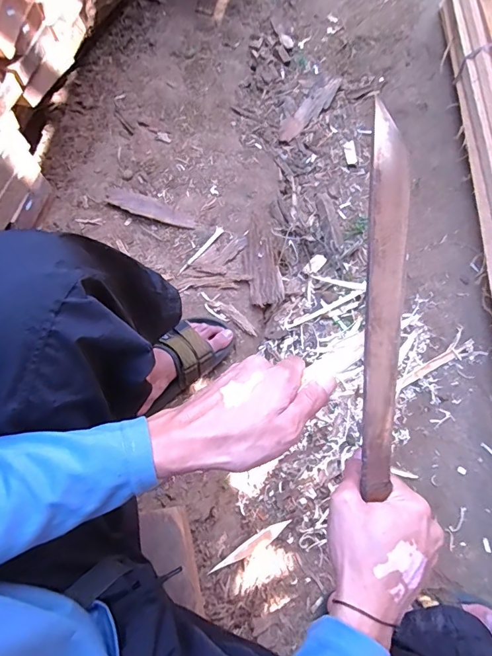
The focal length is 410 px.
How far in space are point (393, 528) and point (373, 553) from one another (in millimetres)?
25

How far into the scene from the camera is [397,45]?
1125 millimetres

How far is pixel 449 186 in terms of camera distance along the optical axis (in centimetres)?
93.8

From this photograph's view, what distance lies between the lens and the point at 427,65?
1042 mm

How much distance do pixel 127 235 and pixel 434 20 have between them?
95.8cm

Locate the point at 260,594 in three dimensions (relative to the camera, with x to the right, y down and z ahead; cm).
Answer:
(2.6, 46.6, 72.5)

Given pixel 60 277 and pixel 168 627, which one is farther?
pixel 168 627

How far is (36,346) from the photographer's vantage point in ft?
0.924

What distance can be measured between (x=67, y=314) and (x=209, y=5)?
4.082 feet

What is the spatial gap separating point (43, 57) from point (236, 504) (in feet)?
2.725

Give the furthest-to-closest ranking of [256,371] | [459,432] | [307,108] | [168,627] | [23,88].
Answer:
[307,108], [459,432], [23,88], [168,627], [256,371]

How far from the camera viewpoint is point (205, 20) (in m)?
1.145

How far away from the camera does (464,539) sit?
2.242 feet

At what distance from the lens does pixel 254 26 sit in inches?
46.30

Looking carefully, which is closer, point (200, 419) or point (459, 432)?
point (200, 419)

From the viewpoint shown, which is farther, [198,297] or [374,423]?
[198,297]

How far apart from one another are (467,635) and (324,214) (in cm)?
79.3

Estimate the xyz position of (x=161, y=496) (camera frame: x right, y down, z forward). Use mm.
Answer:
(-141, 282, 693)

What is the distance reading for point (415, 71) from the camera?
3.489 feet

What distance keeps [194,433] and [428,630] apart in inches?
18.77

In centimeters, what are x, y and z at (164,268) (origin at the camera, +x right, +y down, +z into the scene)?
(-16.5, -12.1, 84.4)

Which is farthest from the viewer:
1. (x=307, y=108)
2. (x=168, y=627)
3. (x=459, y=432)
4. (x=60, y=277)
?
(x=307, y=108)

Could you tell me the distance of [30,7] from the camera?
2.090ft
